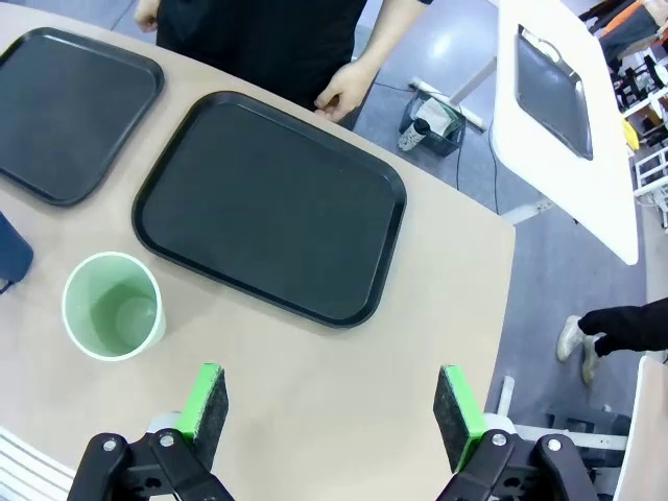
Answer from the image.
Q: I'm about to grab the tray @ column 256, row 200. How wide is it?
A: Something like 0.346 metres.
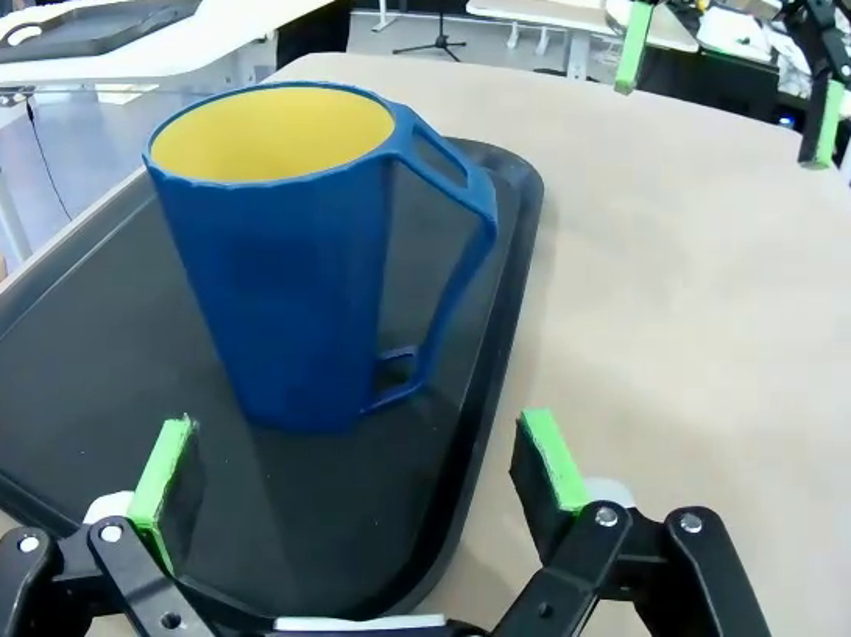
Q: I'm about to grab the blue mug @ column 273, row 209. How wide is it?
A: Something like 0.098 metres.
